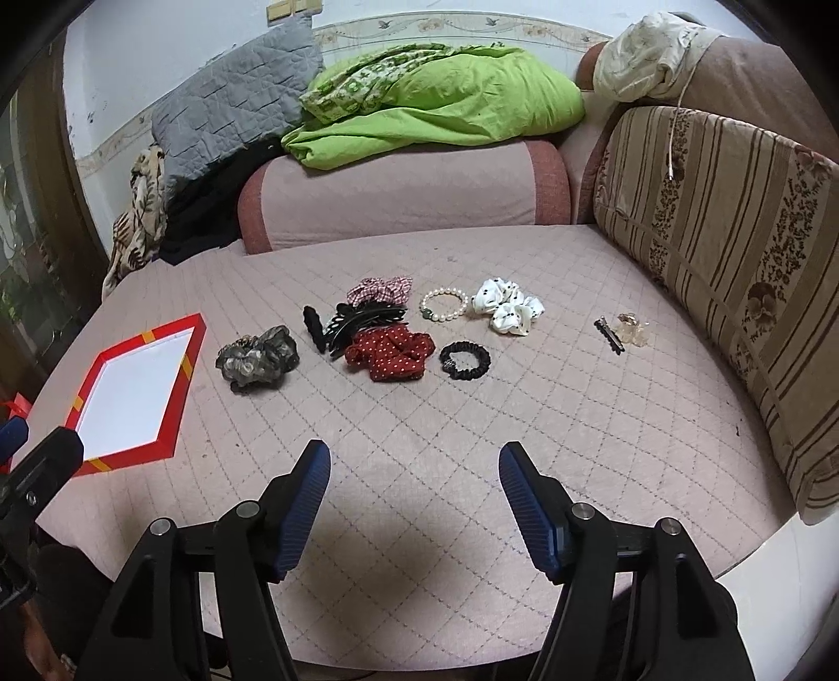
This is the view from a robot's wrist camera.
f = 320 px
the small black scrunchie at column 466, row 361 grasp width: 56 mm
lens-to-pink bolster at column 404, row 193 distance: 623 mm
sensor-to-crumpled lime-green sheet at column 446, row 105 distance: 534 mm
